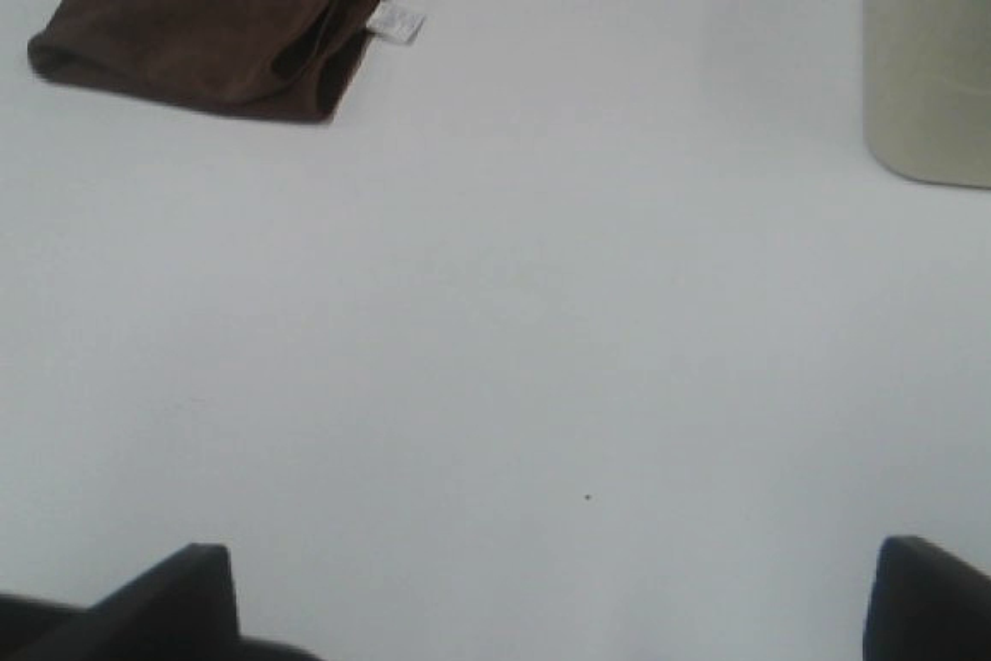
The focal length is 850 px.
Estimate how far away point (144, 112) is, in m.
0.46
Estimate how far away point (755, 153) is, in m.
0.44
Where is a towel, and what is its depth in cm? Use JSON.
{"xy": [213, 50], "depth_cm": 46.6}
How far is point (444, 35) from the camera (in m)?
0.48
